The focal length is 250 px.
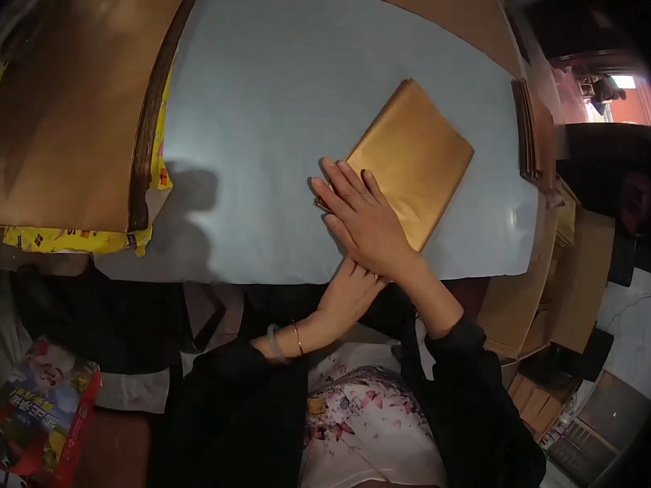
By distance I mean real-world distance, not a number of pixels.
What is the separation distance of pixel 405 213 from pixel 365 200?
7.7 cm

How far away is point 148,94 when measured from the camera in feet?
0.673

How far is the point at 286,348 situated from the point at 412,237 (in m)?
0.235

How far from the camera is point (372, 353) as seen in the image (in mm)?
377

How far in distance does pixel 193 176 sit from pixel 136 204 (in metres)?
0.081

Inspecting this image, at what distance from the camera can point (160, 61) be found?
201mm

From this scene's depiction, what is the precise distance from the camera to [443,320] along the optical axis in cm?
31.2

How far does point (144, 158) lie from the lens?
0.745ft

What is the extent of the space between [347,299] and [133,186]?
0.312 m

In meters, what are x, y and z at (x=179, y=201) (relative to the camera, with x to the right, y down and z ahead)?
(-0.173, -0.051, 0.258)

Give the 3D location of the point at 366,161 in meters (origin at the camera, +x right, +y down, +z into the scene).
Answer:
(0.056, -0.109, 0.318)

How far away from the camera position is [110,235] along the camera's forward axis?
0.228 metres

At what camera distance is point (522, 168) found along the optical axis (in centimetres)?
42.5

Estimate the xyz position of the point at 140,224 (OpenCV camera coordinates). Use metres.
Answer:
(-0.226, -0.025, 0.244)

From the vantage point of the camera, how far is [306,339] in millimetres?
322

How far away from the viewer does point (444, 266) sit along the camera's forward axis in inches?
15.50

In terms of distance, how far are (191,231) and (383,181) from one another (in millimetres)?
257
